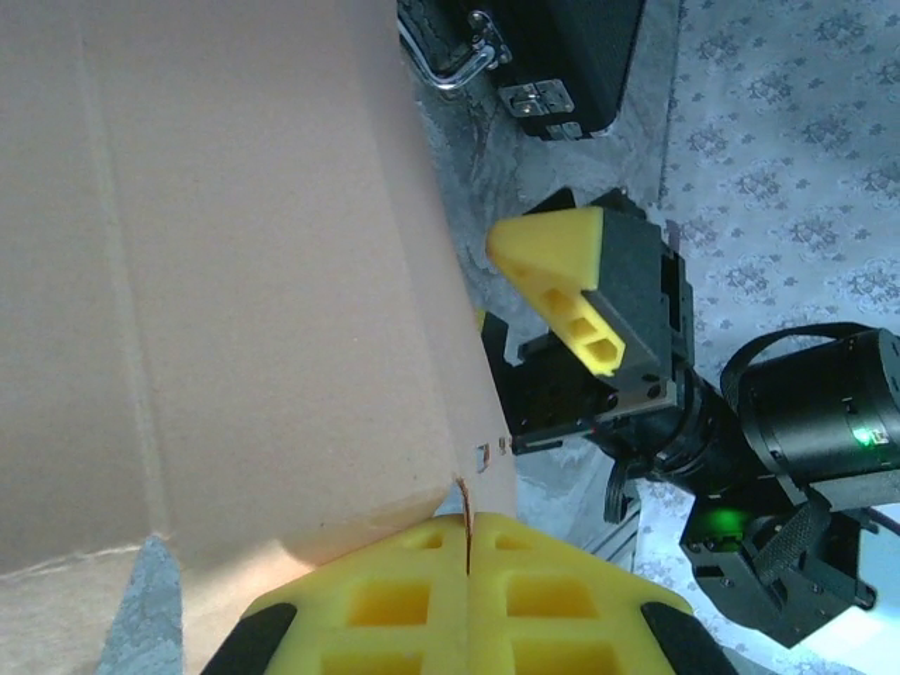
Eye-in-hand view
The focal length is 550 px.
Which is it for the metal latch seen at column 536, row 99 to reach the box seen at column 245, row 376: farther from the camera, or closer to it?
closer
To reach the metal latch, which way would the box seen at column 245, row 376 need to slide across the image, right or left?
right
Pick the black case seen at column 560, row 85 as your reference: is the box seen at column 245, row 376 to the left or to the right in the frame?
left
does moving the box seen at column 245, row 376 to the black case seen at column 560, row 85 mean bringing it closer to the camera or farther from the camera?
farther
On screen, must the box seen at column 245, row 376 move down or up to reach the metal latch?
up
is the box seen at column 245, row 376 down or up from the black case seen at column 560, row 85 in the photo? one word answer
down
